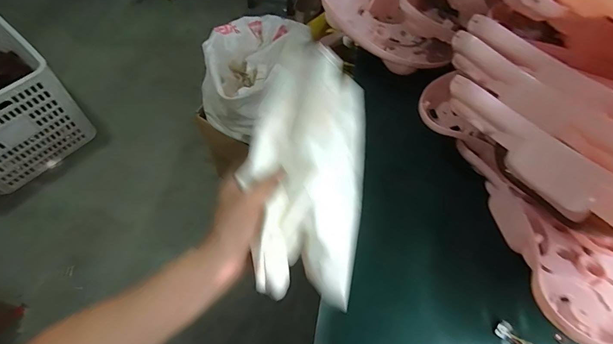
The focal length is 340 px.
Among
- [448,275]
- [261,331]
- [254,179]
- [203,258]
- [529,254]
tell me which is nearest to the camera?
[203,258]

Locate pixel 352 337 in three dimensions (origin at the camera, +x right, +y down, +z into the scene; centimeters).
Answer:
(5.8, 21.3, 43.8)

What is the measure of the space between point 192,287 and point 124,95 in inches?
75.77

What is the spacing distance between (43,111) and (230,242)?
1.246m

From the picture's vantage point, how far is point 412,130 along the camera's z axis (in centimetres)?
63.1

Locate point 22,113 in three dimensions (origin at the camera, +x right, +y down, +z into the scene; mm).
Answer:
(-981, -203, 1122)

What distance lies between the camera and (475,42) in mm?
470

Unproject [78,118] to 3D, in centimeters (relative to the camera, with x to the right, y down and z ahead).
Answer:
(-90.6, -21.2, 130.2)

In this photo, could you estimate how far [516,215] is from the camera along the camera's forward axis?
1.514ft

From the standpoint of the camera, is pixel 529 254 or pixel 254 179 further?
pixel 529 254

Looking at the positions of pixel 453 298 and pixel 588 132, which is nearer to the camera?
pixel 588 132

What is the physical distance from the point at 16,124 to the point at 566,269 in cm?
153.4

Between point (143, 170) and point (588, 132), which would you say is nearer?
point (588, 132)

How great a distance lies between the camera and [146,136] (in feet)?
6.451

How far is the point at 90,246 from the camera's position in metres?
1.214

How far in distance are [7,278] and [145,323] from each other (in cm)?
143.0

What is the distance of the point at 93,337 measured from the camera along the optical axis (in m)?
0.302

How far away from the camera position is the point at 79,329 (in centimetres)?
30.0

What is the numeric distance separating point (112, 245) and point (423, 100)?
121.2 cm

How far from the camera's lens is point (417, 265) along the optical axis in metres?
0.494

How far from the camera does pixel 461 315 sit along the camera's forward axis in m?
0.454

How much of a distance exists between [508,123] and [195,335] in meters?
1.077

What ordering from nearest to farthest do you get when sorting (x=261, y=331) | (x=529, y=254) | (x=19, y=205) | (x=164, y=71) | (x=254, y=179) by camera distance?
(x=254, y=179) → (x=529, y=254) → (x=261, y=331) → (x=19, y=205) → (x=164, y=71)
